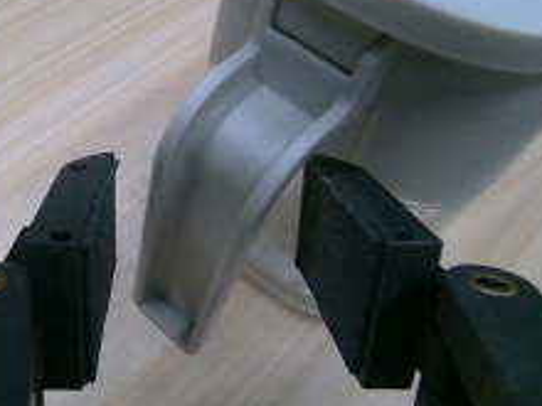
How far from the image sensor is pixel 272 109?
97 mm

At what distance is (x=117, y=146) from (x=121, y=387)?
0.088 meters

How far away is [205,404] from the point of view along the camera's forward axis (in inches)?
5.94

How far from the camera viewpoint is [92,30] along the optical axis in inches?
8.84

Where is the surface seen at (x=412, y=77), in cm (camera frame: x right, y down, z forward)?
(2.4, -2.2, 9.7)

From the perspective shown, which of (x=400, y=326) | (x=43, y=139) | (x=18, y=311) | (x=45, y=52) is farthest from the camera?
(x=45, y=52)

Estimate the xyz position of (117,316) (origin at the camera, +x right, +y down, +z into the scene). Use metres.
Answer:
(-0.047, 0.035, 0.158)

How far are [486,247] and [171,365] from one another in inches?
4.73

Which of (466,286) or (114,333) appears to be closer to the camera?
(466,286)

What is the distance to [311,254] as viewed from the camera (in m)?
0.106

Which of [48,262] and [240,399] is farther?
[240,399]

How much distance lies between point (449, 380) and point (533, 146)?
0.187 meters

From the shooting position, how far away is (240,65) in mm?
94

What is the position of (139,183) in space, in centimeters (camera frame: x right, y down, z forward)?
(-4.7, -0.7, 18.6)

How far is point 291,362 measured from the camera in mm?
164

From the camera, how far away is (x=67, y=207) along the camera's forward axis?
0.084 meters

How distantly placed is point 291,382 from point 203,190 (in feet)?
0.280

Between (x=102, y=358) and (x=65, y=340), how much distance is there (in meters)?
0.077

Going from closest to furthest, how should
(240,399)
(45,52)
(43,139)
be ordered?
(240,399) < (43,139) < (45,52)

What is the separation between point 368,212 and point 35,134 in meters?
0.145

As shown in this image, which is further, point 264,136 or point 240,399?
point 240,399

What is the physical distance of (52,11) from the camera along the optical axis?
22.7cm

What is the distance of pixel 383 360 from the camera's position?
0.088 meters
